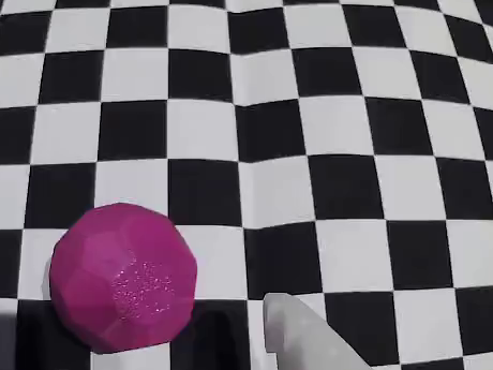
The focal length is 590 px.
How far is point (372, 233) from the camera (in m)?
0.15
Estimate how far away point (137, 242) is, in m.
0.12
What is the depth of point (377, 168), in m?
0.16
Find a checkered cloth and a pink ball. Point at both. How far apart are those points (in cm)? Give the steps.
Checkered cloth: at (343, 118), depth ~ 16.9 cm
Pink ball: at (124, 277), depth ~ 11.7 cm
Difference in the image plane ~ 6.9 cm
Depth difference = 16.9 - 11.7 = 5.2 cm
Distance = sqrt(difference in the image plane**2 + depth difference**2) = sqrt(6.9**2 + 5.2**2) = 8.6 cm
